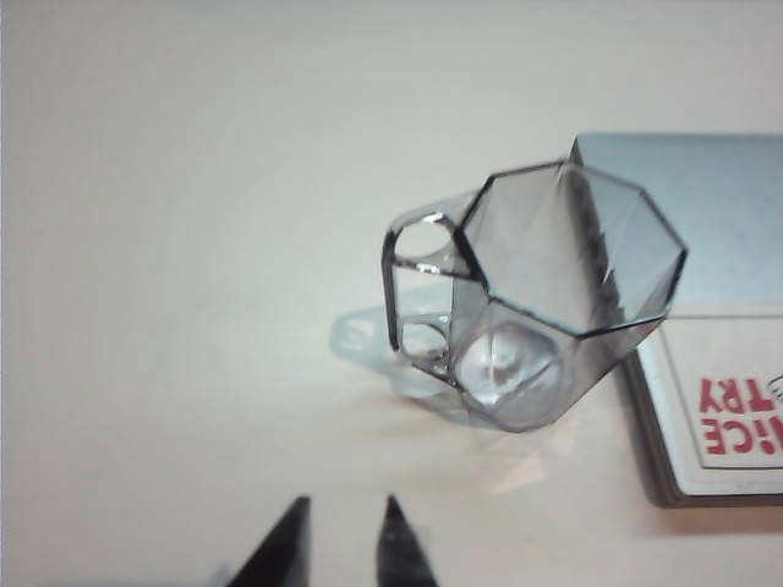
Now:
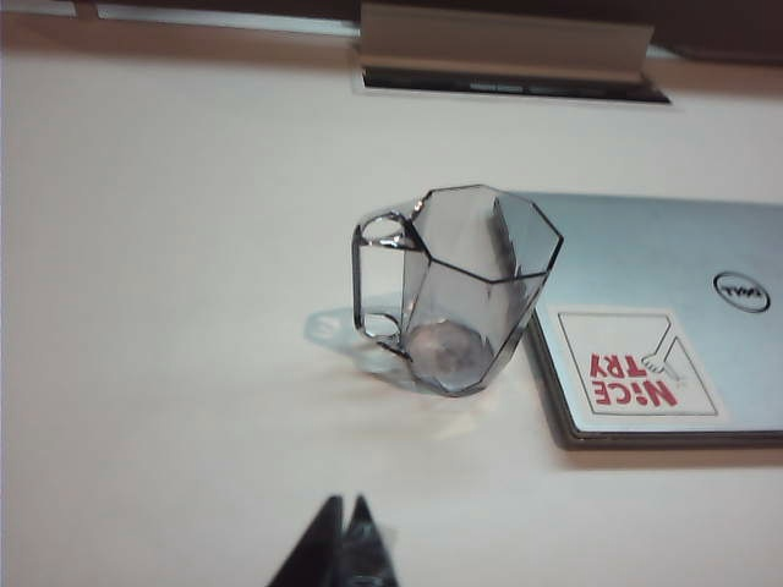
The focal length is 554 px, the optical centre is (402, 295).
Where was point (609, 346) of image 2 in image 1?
[725, 365]
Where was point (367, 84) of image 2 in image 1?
out of view
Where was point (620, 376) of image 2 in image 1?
[739, 410]
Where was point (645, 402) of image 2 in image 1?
[771, 450]
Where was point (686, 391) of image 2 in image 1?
out of view
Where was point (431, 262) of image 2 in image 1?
[491, 301]
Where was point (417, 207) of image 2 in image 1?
[471, 204]
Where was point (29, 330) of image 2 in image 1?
[7, 346]
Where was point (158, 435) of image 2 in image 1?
[154, 490]
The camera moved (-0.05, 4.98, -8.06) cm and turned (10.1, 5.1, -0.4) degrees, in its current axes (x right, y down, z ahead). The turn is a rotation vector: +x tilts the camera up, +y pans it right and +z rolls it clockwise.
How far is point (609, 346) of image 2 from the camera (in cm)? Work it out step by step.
Match in image 1: (725, 365)
Lens distortion: small
Without the rotation = (725, 365) rotated by (-10.1, -5.1, 0.4) degrees = (672, 464)
Parallax in y = 464 − 346 = 118 px
Pixels from centre = 464 − 295 = 169 px
Depth = (focal length × move down − pixels from centre × move ahead) / parallax = (554 × 4.98 − 169 × (-8.06)) / 118 = (2758.92 − (-1362.14)) / 118 = 4121.06 / 118 = 34.9 cm
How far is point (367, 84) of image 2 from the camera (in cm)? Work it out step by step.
Match in image 1: out of view, so can't triangulate
Estimated depth ≈ 61.7 cm
